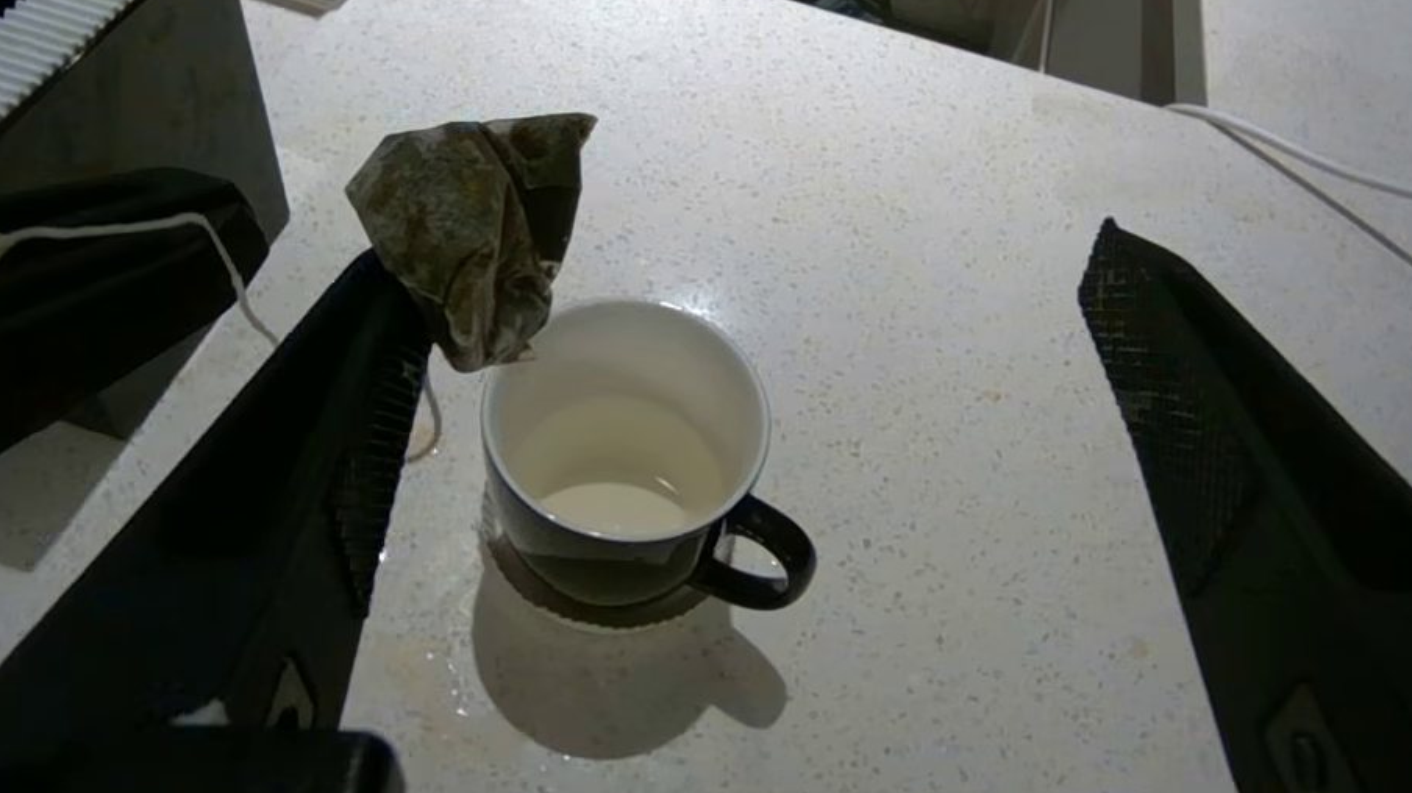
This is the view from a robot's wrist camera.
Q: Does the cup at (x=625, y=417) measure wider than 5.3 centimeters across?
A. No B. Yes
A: B.
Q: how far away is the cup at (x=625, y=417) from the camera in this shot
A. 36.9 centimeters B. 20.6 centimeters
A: A.
